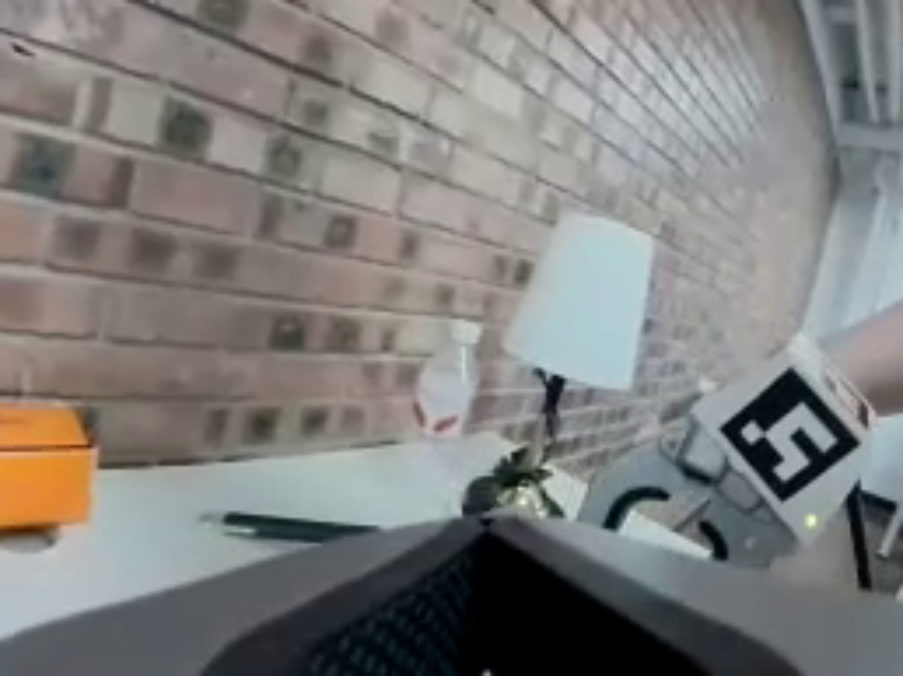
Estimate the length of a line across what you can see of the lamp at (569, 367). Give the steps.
Real span ≈ 13.8 cm
Endpoints: (512, 355), (632, 380)
Span in pixels = √((632 - 512)² + (380 - 355)²) = 123 px
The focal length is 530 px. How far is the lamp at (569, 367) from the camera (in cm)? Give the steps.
Depth = focal length × real span / span in pixels = 530 × 13.8 / 123 = 59.5 cm
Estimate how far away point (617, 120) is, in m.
1.03
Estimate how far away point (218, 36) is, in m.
0.45
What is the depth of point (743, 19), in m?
1.50
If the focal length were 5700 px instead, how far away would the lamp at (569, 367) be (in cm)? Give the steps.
Depth = focal length × real span / span in pixels = 5700 × 13.8 / 123 = 639.5 cm
